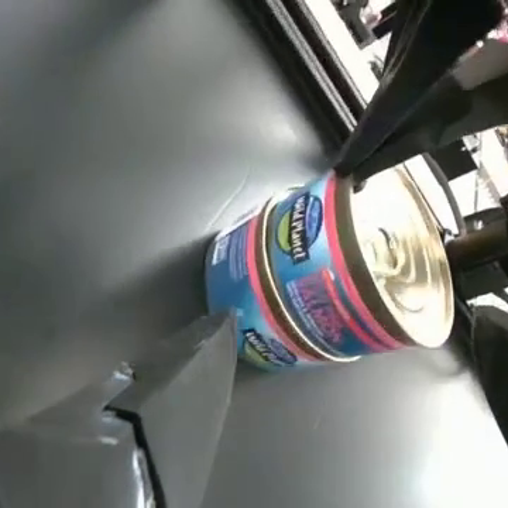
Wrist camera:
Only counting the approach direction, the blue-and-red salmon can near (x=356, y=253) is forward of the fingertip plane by 5.7 cm.
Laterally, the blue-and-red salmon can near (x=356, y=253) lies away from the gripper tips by 0.8 cm right.
